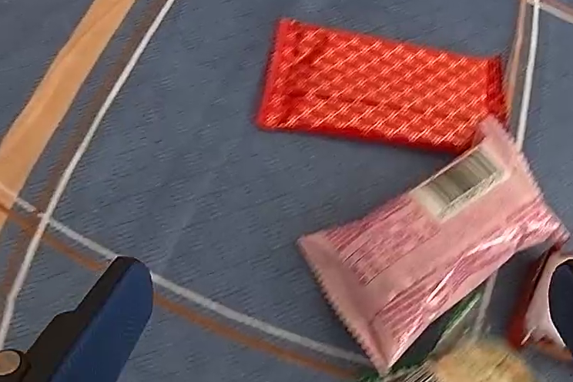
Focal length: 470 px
**longest dimension the red packet seen at (339,82)**
12.0 cm

**How far off is the pink packet seen at (390,270) from whoever took this picture?**
16.8 cm

**depth of the red packet seen at (339,82)**
22.4 cm

**The small red-and-white packet seen at (531,330) is how far from the camera?**
17.3 cm

